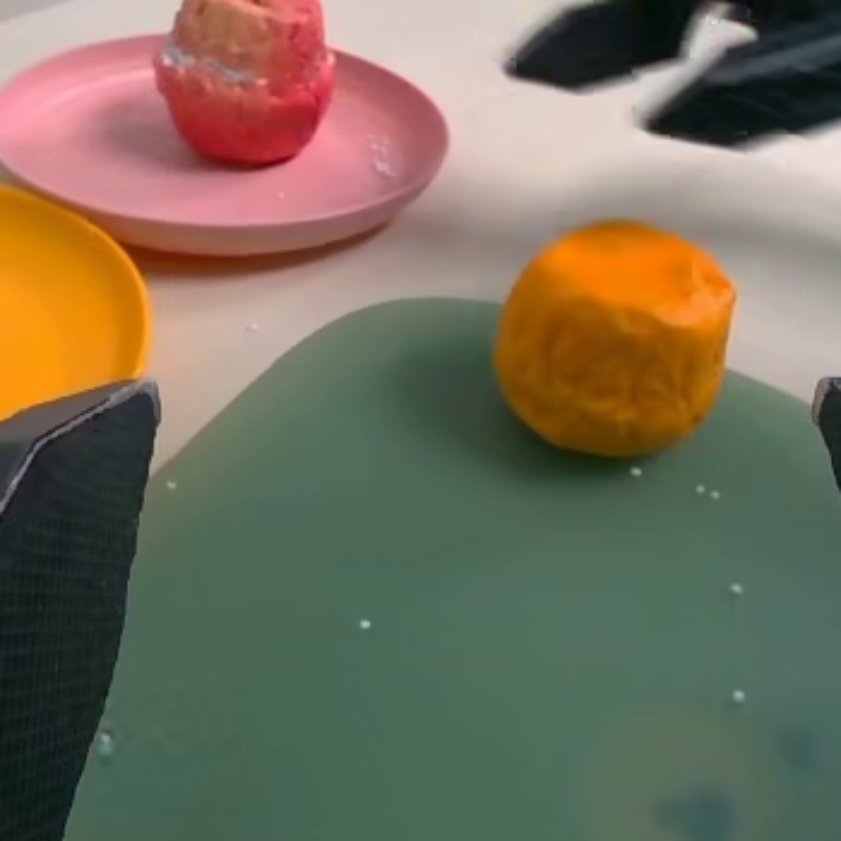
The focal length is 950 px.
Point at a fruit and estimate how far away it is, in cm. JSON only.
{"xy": [618, 315], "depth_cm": 24.4}
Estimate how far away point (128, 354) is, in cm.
27.6
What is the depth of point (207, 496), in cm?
25.0
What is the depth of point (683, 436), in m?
0.265
